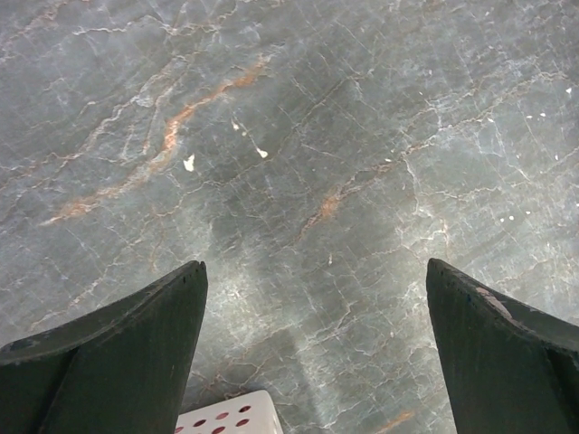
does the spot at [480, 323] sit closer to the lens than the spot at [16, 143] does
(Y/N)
Y

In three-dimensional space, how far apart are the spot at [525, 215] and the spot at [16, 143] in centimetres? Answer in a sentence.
The segment joining the spot at [525, 215] and the spot at [16, 143] has a length of 35 cm.

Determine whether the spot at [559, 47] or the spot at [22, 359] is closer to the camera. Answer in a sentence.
Checking the spot at [559, 47] against the spot at [22, 359], the one with less depth is the spot at [22, 359].

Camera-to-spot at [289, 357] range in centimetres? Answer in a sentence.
The distance from the camera to the spot at [289, 357] is 28 cm.

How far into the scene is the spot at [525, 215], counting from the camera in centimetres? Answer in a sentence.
The spot at [525, 215] sits 27 cm from the camera.

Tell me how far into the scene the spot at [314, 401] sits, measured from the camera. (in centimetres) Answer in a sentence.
The camera sees the spot at [314, 401] at a depth of 28 cm.

